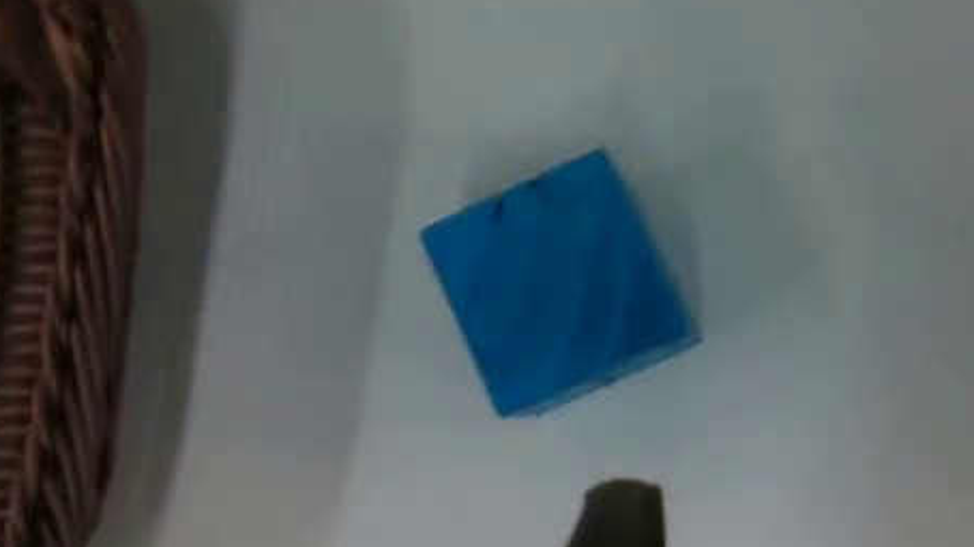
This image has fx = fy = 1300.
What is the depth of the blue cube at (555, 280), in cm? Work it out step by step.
Real size ≈ 5.1 cm
Endpoints: (514, 188), (602, 384)
Size in pixels = sqrt((602 - 514)^2 + (384 - 188)^2) = 215 px
Distance from the camera = focal length * real size / size in pixels = 1300 * 5.1 / 215 = 30.8 cm
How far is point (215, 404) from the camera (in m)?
0.357
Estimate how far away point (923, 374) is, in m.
0.338
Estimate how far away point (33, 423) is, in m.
0.296
